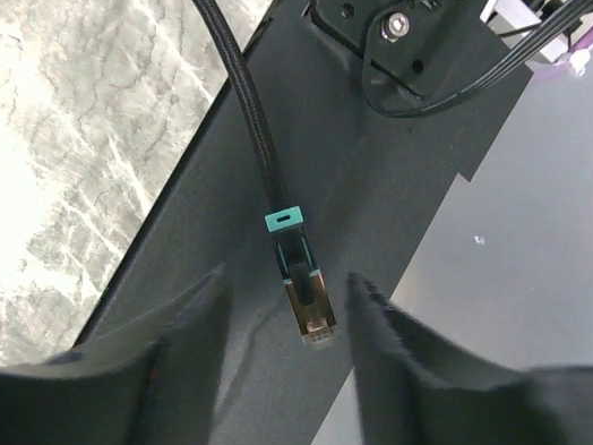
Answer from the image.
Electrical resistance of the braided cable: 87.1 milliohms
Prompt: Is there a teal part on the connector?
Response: Yes, there is.

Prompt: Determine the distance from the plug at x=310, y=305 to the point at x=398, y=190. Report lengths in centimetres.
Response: 9.9

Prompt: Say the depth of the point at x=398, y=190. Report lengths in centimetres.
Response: 21.0

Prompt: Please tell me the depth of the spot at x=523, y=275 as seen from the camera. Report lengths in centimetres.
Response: 23.7

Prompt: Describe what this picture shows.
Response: A black cable with a small connector on its end hangs over a dark surface, with two blurry dark gripper fingers in front and a grey marbled surface to the left.

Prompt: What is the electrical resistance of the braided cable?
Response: The braided cable's electrical resistance is 87.1 milliohms.

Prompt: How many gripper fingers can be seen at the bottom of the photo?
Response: Two

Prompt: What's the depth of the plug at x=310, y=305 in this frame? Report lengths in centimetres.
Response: 13.1

